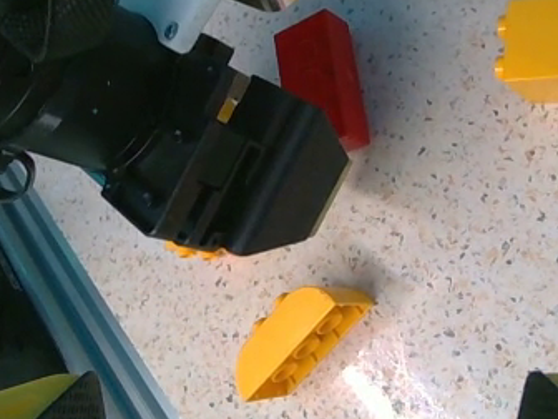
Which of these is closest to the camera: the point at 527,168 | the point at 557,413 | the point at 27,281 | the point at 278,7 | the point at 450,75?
the point at 557,413

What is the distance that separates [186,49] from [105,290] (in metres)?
0.234

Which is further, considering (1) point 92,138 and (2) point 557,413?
(1) point 92,138

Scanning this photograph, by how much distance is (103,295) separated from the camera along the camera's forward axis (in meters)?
0.400

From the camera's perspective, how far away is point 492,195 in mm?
258

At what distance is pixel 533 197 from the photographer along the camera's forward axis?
248 mm

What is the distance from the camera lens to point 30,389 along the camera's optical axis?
0.285 ft

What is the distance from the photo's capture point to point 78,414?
87 mm

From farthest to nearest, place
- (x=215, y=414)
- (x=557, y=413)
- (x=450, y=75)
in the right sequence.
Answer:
(x=215, y=414) > (x=450, y=75) > (x=557, y=413)

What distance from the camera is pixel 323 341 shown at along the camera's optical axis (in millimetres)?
296

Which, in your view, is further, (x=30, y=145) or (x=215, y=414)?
(x=215, y=414)

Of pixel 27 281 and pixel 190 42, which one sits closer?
pixel 190 42

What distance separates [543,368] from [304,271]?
11.5 centimetres

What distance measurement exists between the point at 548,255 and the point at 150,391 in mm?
227

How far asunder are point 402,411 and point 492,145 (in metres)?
0.115

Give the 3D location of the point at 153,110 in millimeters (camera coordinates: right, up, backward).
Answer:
(-40, 32, -208)

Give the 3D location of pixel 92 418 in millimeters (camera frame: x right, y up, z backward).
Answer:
(-25, -28, -92)

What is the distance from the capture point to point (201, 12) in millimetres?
194

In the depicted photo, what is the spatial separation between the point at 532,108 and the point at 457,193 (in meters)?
0.045

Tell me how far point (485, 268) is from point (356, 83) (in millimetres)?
102

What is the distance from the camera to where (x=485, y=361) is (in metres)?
0.252

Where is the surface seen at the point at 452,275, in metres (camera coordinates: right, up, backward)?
(0.071, -0.026, -0.265)

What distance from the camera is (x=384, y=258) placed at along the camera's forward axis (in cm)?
28.5
